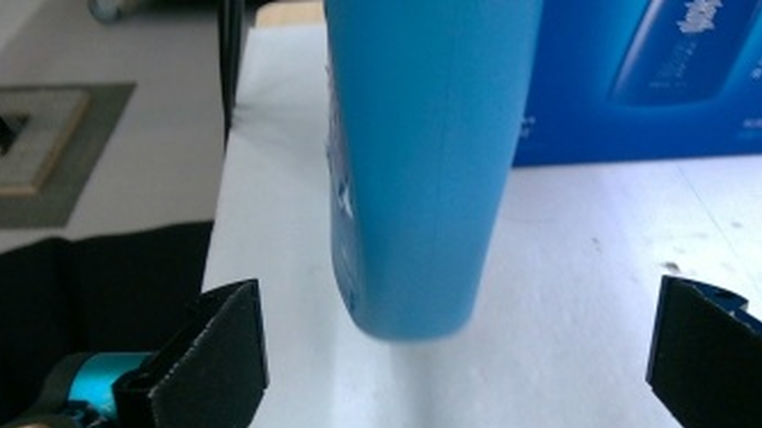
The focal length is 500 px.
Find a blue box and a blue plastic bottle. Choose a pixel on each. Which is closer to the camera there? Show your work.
Blue box: pixel (676, 78), depth ~ 27.7 cm
Blue plastic bottle: pixel (431, 56), depth ~ 9.1 cm
Comparison: 9.1 < 27.7
Closer to the camera: blue plastic bottle
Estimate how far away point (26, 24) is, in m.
1.744
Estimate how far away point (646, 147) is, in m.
0.315
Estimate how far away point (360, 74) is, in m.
0.098
